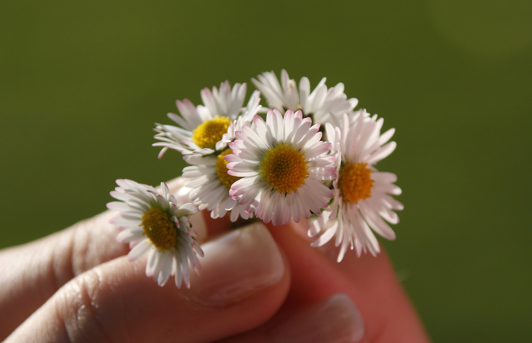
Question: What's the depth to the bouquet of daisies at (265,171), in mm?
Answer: 81mm

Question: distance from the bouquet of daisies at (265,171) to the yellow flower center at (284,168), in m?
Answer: 0.004m

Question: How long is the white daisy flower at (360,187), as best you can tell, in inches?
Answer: 1.0in

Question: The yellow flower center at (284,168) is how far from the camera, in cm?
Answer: 7.9cm

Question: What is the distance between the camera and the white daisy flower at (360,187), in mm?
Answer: 87mm

